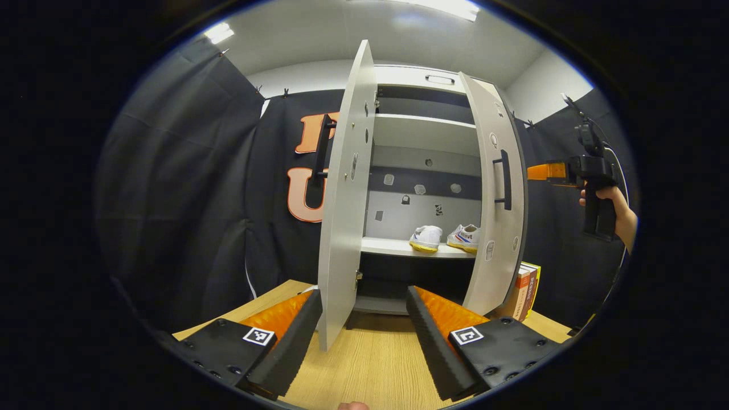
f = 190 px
- Less than 12 in between the lens and pixel [412, 332]?
- Nope
- Which is more close to camera, pixel [465, 123] or pixel [448, 208]?
- Pixel [465, 123]
- How much is the distance from pixel [261, 210] to pixel [468, 167]? I need it in inches. No need to be exact.
- 43 in
